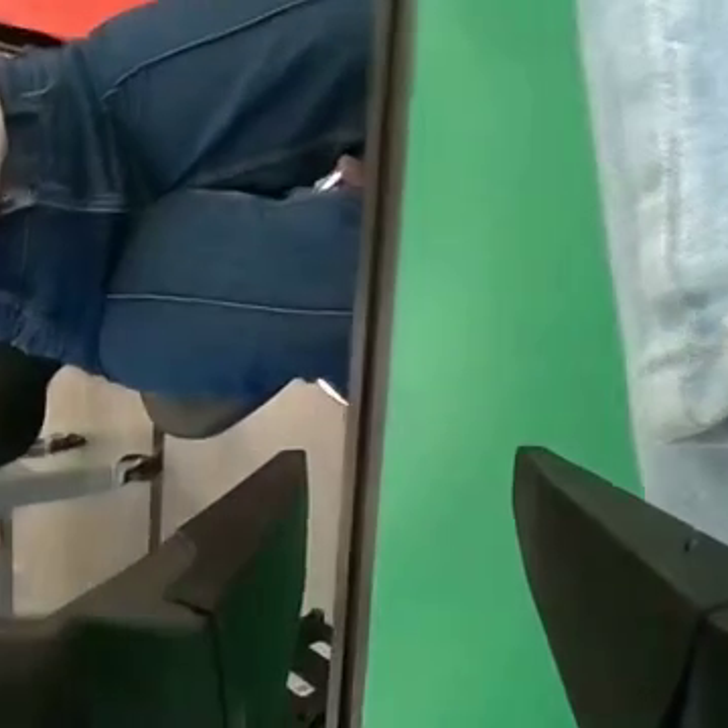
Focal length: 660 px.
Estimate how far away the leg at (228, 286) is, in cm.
53.8
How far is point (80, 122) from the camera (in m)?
0.515
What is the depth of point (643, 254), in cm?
15.9
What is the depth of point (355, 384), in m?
0.238
